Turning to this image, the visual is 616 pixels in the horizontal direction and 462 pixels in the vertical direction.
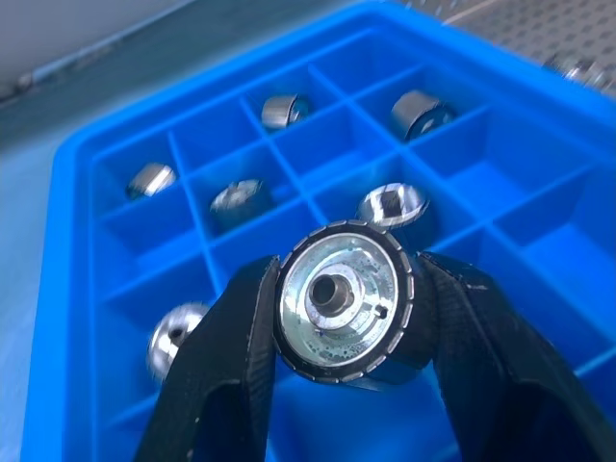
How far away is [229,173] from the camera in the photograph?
214 mm

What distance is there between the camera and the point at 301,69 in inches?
9.77

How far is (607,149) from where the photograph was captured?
0.137 meters

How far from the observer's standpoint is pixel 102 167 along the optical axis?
231mm

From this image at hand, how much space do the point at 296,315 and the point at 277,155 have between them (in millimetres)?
130

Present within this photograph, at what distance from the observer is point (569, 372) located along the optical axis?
6.1 cm

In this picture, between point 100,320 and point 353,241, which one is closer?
point 353,241

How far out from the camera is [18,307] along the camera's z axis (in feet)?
0.777

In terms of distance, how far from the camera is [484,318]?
68 mm

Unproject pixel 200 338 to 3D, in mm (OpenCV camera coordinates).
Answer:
(-20, 19, 69)

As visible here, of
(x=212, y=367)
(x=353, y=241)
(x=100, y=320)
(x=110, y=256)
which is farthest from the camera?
(x=110, y=256)

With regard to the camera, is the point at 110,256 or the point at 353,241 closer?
the point at 353,241

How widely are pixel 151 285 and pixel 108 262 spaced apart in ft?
0.102

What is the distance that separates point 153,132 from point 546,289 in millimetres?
227

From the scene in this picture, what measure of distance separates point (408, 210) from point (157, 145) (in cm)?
16.6

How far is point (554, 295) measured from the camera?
11.9cm

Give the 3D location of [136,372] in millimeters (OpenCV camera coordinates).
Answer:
(-71, 56, 152)

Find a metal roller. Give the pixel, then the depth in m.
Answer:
(346, 303), 0.087 m
